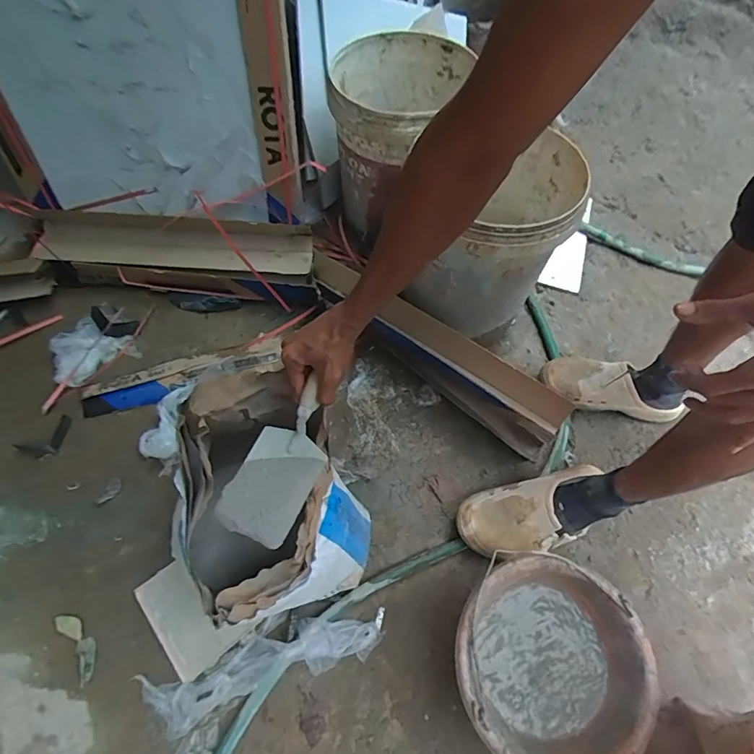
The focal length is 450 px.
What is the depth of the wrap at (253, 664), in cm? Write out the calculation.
Opposite edges: (143, 698), (384, 615)
Actual size ~ 38.4 cm
Size in pixels = sqrt((384 - 143)**2 + (698 - 615)**2) = 255 px
Distance = focal length * actual size / size in pixels = 450 * 38.4 / 255 = 67.8 cm
